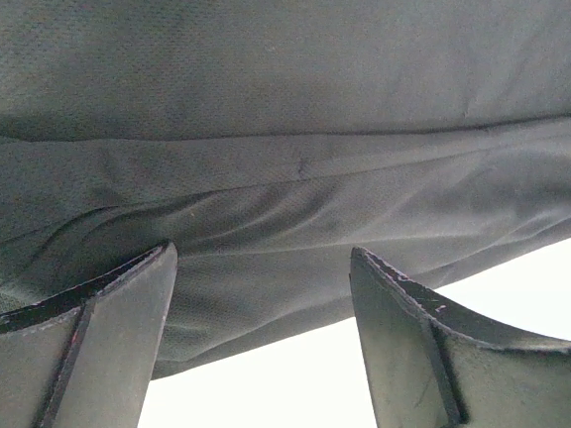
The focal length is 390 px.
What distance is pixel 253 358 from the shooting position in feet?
0.71

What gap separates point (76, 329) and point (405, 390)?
7.2 cm

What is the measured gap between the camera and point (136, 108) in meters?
0.12

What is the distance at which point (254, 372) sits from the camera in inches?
8.83

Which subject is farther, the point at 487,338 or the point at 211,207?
the point at 211,207

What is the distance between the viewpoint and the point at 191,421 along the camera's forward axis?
22.1 cm

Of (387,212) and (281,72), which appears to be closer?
(281,72)

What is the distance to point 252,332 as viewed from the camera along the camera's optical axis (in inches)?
7.97

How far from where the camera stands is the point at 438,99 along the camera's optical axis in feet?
0.60

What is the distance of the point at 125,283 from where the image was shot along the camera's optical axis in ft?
0.34

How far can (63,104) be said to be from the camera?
0.349ft

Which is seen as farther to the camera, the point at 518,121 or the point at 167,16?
the point at 518,121

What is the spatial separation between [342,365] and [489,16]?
0.737ft

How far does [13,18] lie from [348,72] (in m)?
0.11

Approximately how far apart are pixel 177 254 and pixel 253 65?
0.247ft

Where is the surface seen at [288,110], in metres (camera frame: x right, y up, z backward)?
(0.001, 0.039, -0.146)

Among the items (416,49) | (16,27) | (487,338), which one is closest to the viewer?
(487,338)

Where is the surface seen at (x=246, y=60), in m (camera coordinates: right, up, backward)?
(-0.013, 0.050, -0.126)

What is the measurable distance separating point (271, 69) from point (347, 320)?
166 millimetres

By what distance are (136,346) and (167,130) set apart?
2.67 inches

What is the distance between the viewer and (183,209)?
0.14 m

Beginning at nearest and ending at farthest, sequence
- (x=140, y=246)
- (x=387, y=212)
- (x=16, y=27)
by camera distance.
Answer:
(x=16, y=27), (x=140, y=246), (x=387, y=212)

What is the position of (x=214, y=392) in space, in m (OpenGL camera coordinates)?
(-0.040, -0.100, -0.217)
